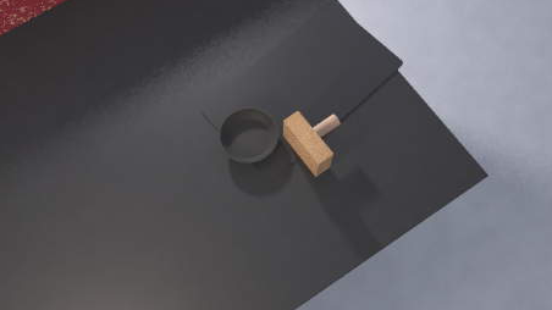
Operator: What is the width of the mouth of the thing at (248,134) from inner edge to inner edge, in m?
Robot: 0.103
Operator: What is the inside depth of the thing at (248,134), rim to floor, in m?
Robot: 0.018
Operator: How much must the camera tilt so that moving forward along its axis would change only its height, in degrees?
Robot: 21
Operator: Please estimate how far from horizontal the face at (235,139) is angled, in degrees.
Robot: 1
